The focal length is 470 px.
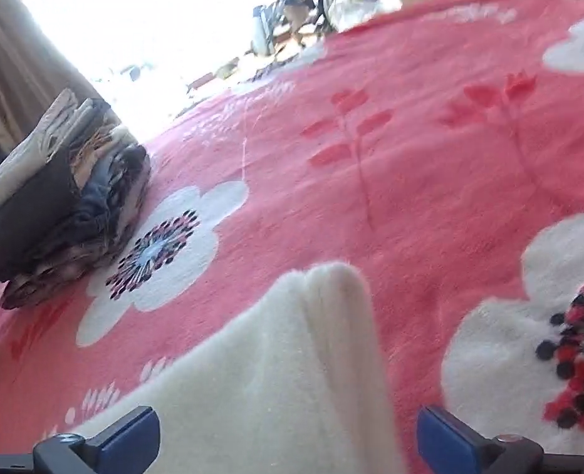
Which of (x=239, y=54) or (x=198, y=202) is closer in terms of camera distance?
(x=198, y=202)

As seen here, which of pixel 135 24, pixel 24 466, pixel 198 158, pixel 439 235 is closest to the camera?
pixel 24 466

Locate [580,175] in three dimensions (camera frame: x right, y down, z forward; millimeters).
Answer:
(215, -53, 301)

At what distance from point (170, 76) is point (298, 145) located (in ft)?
6.684

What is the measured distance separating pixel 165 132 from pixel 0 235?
420 millimetres

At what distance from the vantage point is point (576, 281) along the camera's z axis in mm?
239

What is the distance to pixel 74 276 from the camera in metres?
0.598

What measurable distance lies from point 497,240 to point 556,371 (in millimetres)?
112

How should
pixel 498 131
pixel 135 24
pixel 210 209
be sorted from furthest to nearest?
pixel 135 24 > pixel 210 209 > pixel 498 131

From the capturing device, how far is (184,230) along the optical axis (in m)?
0.533

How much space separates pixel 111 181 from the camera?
2.088ft

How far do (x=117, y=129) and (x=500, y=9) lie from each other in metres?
0.638

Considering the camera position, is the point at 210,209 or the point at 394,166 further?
the point at 210,209

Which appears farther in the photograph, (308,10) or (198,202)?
(308,10)

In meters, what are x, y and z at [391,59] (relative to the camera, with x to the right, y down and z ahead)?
(0.145, -0.266, 0.645)

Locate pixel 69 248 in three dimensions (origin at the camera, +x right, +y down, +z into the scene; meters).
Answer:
(-0.295, 0.008, 0.574)

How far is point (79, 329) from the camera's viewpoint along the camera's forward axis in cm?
48.9

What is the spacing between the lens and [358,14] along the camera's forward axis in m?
1.842

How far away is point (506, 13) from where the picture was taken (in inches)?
23.64

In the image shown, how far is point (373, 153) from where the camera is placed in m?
0.457

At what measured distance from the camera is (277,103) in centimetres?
70.9

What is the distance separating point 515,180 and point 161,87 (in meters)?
2.336

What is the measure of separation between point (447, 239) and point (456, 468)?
23.5 cm
